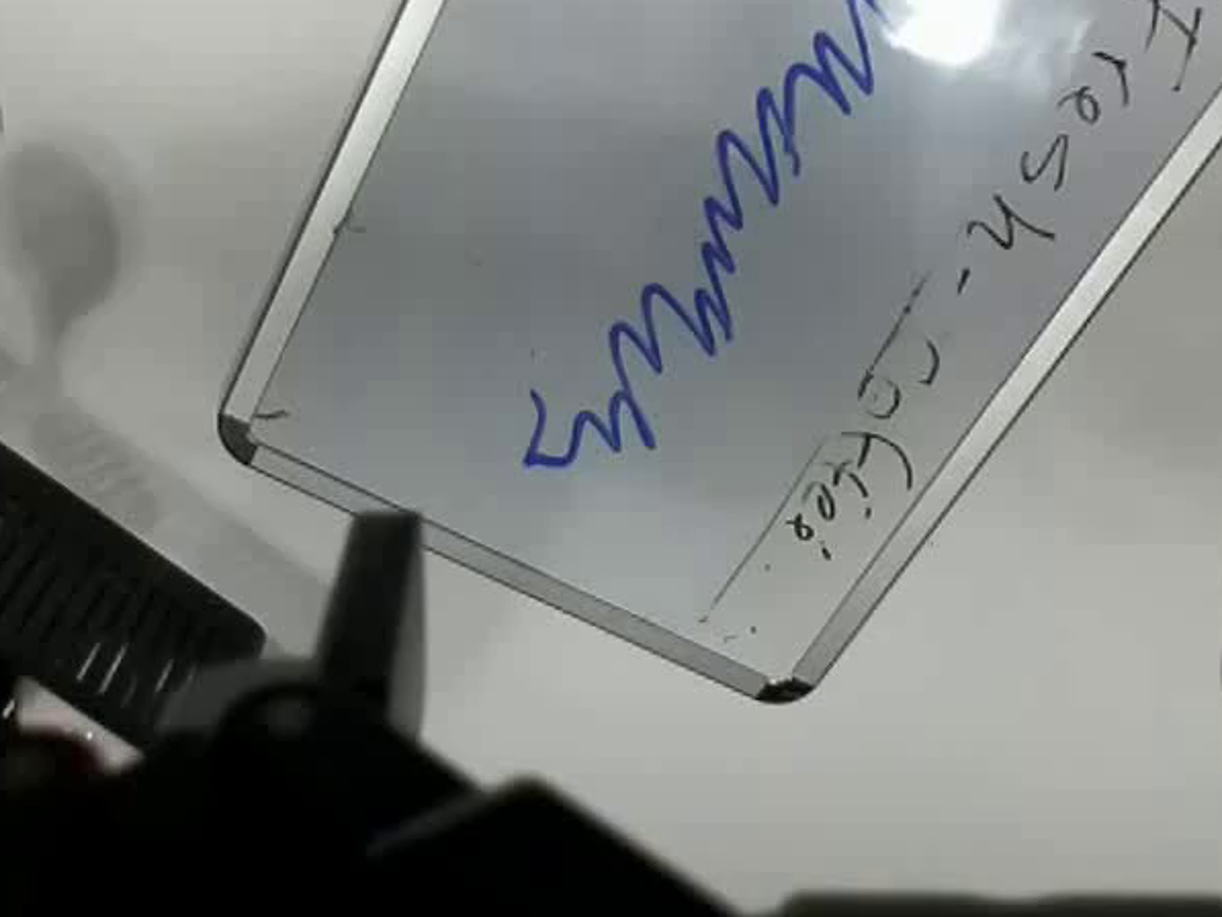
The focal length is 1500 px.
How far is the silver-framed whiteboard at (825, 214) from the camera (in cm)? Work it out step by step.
Real size ≈ 28.7 cm
Opposite edges: (397, 16), (1077, 331)
Size in pixels = √((1077 - 397)² + (331 - 16)²) = 749 px
Depth = focal length × real size / size in pixels = 1500 × 28.7 / 749 = 57.5 cm
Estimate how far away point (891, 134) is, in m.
0.555
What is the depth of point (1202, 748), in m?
0.670
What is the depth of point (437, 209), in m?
0.582
